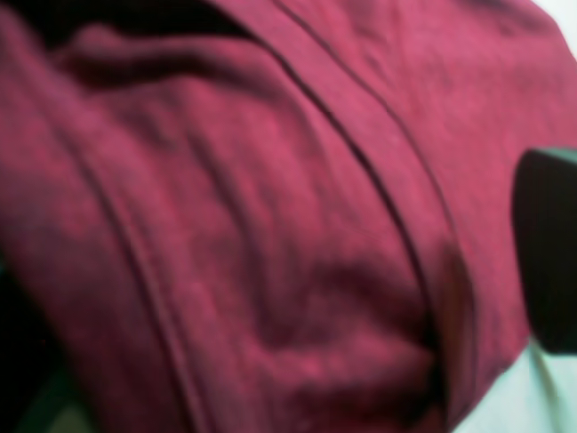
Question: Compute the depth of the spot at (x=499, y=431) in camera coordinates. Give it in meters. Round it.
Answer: Approximately 0.19 meters.

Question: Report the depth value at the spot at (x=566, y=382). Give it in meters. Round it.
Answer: Approximately 0.24 meters.

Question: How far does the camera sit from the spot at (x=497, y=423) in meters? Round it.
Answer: Approximately 0.19 meters.

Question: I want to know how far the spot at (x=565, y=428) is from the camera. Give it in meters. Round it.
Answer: Approximately 0.23 meters.

